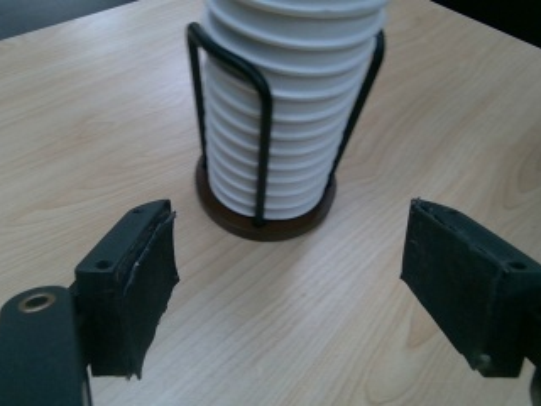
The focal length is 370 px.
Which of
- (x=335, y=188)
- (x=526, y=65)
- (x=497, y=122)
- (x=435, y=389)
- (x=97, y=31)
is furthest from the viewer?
(x=526, y=65)

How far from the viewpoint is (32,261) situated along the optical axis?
0.746 ft

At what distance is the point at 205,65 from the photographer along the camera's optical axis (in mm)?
199

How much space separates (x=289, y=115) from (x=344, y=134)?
0.215ft

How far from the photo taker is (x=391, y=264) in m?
0.256

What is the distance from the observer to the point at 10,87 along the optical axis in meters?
0.330

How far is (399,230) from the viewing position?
0.275 metres

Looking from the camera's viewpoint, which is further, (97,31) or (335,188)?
(97,31)

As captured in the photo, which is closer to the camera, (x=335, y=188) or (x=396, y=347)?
(x=396, y=347)

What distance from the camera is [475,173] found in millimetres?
321

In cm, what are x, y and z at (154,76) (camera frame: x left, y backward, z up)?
(11.6, -36.0, 12.6)

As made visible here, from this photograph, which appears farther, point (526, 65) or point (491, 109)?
point (526, 65)

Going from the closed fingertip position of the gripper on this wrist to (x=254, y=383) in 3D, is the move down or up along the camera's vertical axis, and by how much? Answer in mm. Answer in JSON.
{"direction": "down", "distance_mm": 91}

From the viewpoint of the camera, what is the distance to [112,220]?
0.253 meters

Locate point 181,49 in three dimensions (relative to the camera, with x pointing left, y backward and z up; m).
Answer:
(0.097, -0.394, 0.167)

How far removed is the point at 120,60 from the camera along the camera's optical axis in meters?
0.372

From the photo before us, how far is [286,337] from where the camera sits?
8.55 inches

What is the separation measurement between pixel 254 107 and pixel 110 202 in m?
0.141

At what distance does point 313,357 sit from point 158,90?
0.273 m

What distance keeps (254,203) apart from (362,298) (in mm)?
92

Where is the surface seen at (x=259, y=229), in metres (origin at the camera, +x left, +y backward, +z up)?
(0.008, -0.251, -0.018)

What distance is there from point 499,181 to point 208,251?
0.819ft

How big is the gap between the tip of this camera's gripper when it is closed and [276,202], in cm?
12.7

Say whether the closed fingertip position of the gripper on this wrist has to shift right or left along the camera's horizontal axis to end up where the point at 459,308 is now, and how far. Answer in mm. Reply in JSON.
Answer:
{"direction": "right", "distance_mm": 38}

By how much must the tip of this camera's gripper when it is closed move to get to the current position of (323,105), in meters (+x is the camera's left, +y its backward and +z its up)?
(-0.023, -0.073, 0.057)

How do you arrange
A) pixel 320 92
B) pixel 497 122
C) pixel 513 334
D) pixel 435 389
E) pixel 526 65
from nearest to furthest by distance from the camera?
1. pixel 513 334
2. pixel 320 92
3. pixel 435 389
4. pixel 497 122
5. pixel 526 65

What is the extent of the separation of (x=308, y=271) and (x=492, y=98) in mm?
297
